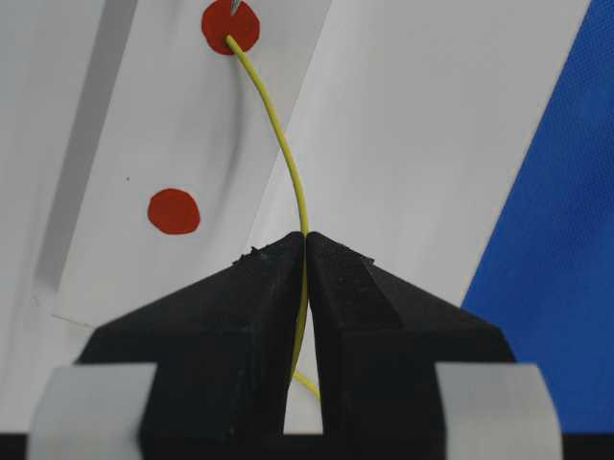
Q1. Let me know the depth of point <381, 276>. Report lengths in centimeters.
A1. 11.4 centimeters

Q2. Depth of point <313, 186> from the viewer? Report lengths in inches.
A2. 8.7 inches

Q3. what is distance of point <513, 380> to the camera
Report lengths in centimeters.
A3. 6.8 centimeters

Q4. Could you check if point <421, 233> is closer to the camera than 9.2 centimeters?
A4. no

